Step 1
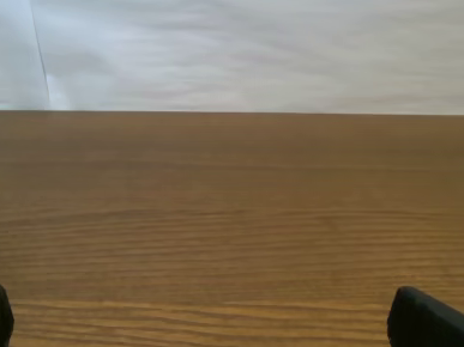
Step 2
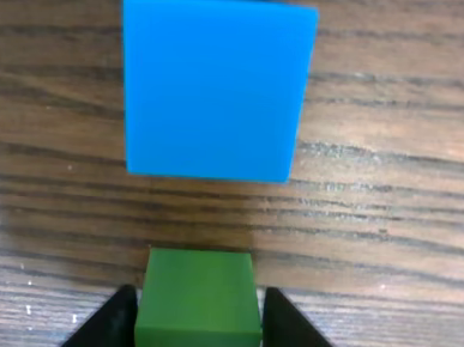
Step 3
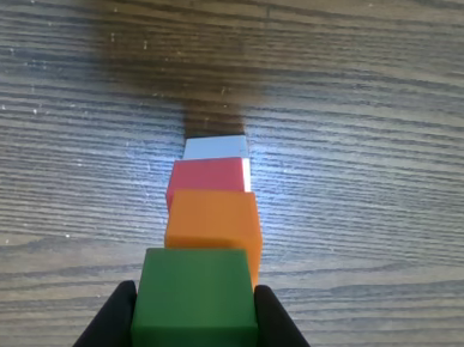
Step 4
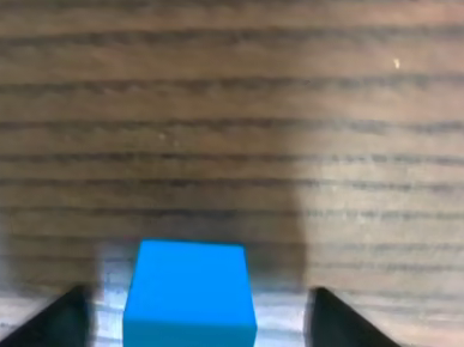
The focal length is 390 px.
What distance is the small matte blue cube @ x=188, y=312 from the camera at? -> about 7.8 centimetres
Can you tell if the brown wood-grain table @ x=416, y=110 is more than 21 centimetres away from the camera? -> no
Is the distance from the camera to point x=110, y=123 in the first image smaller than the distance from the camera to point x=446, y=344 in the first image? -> no
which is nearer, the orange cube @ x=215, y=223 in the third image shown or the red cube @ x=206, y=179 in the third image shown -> the orange cube
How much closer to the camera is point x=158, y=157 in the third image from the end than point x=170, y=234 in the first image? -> 31.4 centimetres
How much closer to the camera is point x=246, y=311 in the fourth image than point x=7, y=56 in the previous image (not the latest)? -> 7.4 centimetres
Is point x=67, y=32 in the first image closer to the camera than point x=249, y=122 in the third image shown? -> no
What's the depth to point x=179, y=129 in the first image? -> about 57.9 centimetres
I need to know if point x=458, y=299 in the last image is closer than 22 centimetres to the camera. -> yes
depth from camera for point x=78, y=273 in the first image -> about 32.7 centimetres
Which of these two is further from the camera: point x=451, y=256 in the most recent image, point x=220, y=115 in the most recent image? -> point x=451, y=256 in the most recent image
